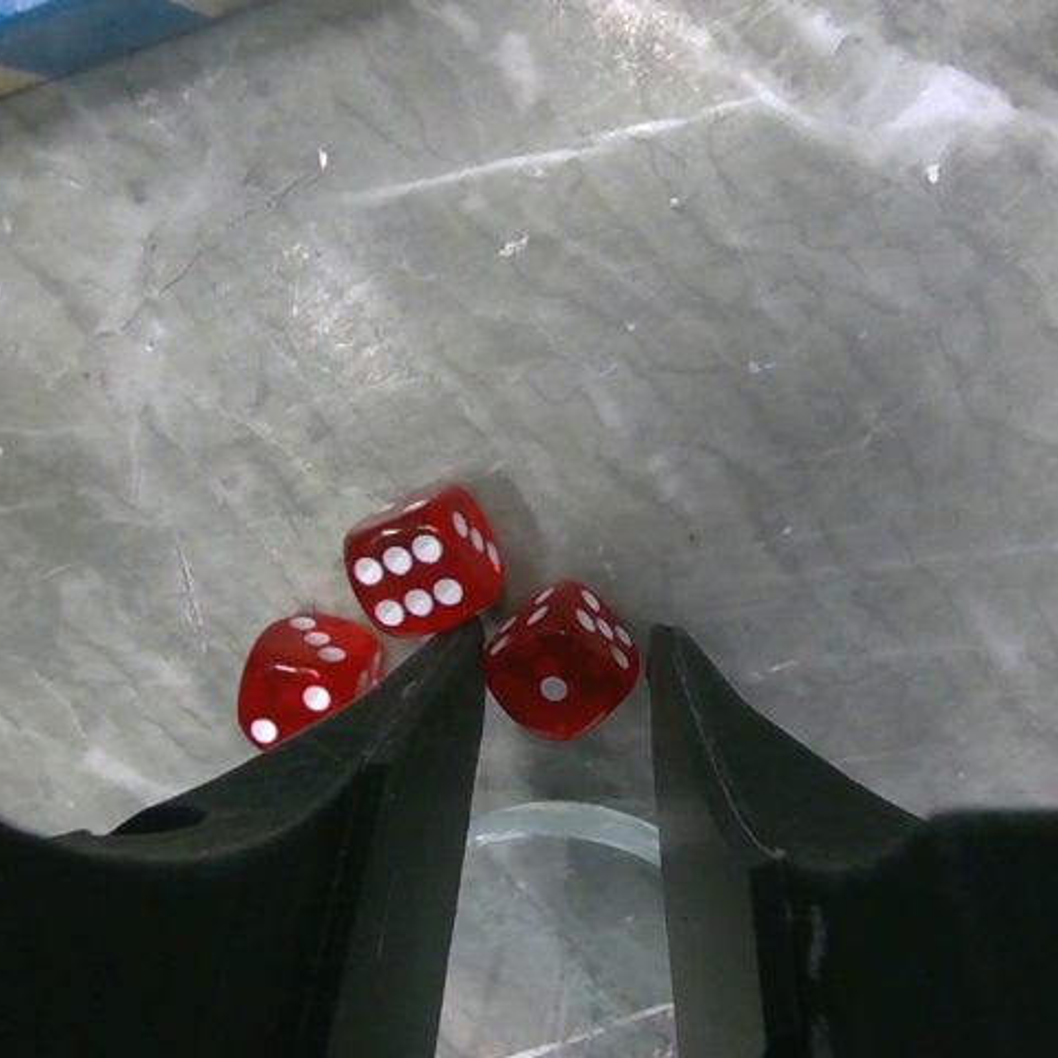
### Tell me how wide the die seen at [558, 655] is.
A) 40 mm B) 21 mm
B

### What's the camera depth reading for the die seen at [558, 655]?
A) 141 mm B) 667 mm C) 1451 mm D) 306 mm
A

